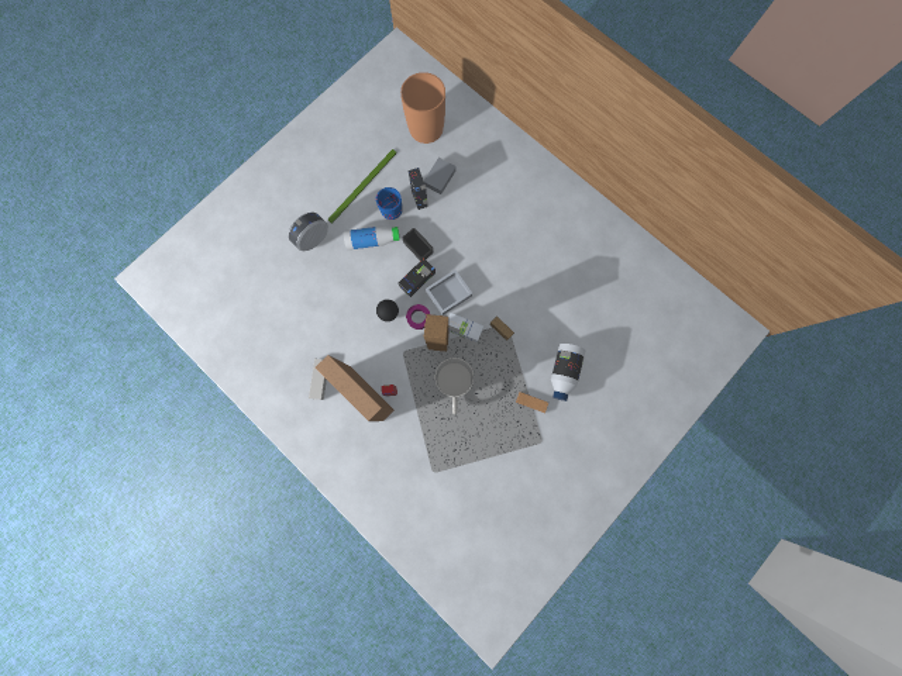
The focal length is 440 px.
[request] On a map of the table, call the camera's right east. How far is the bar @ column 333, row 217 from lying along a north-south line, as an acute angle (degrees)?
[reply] 40 deg.
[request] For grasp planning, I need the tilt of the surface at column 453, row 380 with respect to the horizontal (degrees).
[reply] 0 deg.
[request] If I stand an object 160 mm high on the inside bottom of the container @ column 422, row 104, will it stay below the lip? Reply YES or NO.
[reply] NO.
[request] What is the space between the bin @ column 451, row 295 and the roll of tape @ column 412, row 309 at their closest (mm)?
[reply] 20 mm.
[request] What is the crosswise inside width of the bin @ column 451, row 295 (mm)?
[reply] 55 mm.
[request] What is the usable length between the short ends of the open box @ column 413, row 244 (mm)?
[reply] 61 mm.
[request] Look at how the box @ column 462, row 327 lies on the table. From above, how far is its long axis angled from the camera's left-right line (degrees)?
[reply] 23 deg.
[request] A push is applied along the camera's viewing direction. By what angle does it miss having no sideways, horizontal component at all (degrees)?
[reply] 11 deg.
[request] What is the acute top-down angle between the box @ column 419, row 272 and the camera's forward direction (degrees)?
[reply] 45 deg.
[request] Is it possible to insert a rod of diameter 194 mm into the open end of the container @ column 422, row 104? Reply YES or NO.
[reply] NO.
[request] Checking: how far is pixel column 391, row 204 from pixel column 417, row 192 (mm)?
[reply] 102 mm.
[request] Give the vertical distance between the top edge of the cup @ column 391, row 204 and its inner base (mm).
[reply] 48 mm.
